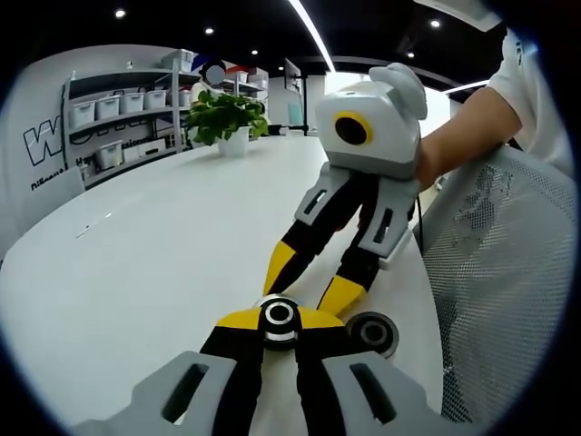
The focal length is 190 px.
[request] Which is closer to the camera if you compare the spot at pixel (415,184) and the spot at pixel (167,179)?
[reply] the spot at pixel (415,184)
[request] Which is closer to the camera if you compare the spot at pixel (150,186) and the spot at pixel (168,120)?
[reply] the spot at pixel (150,186)
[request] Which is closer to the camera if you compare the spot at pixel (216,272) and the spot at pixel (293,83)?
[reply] the spot at pixel (216,272)
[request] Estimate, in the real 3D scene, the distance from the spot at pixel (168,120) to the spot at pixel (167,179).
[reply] about 256.4 centimeters
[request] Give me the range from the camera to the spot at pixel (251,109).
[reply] about 68.0 centimeters
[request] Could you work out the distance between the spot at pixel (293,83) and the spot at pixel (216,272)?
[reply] about 220.5 centimeters
